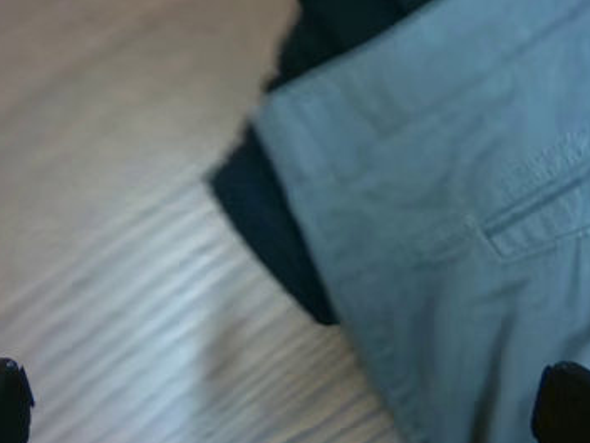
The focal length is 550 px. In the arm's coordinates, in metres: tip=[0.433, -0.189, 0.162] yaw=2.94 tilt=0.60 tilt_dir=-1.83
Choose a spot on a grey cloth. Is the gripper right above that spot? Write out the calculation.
Grey cloth: pixel (548, 156)
Going straight down, the gripper lands at: (269, 323)
Offset right in the picture ≈ 0.122 m
Offset up in the picture ≈ 0.075 m
Picture right, in the arm's axes = (cos(yaw), sin(yaw)) = (cos(2.94), sin(2.94)) = (-0.980, 0.200)
Picture up, in the arm's axes = (-sin(yaw), cos(yaw)) = (-0.200, -0.980)
Move = offset right · picture right + offset up · picture up = 0.122 · (-0.980, 0.200) + 0.075 · (-0.200, -0.980) = (-0.135, -0.049) m
Target = tip + move = (0.433, -0.189) + (-0.135, -0.049) = (0.298, -0.238) m
Distance to move = √((-0.135)² + (-0.049)²) = 0.144 m
Lined up (within 0.02 m)? 0.144 ≥ 0.02, so no
